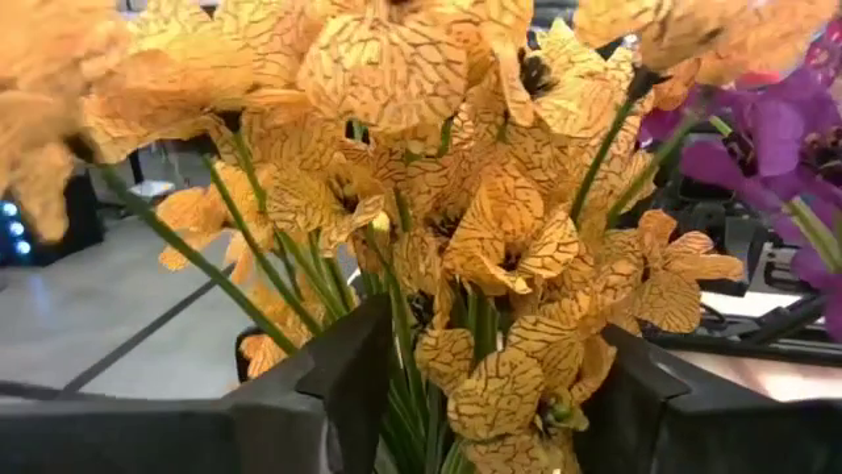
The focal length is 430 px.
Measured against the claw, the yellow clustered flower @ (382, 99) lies left.
